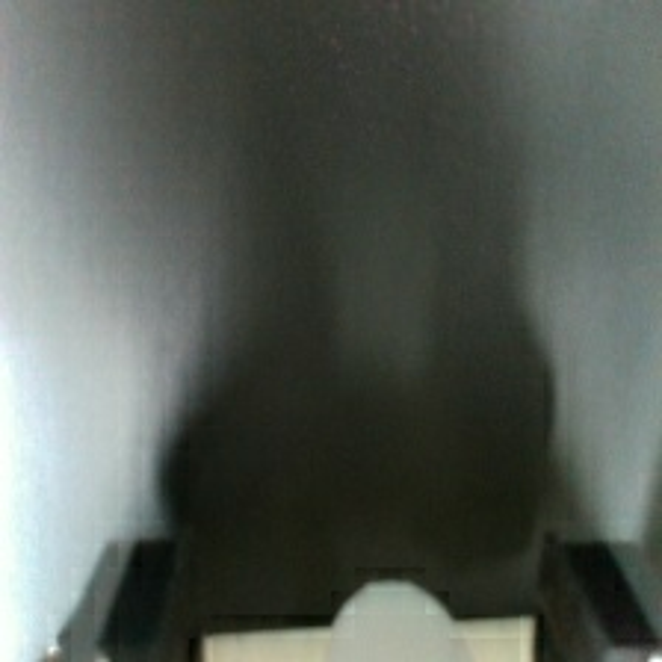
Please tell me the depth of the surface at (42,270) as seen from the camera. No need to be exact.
7 cm, roughly.
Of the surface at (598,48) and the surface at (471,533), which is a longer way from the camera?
Probably the surface at (471,533).
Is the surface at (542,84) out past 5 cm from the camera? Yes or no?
yes
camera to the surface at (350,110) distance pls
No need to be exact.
Close to 7 cm.
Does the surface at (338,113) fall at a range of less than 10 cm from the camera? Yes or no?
yes
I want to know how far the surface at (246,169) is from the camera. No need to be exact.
Around 7 cm.
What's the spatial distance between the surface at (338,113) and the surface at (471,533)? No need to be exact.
Straight line: 5 cm.
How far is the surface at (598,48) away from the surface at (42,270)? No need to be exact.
Approximately 9 cm.
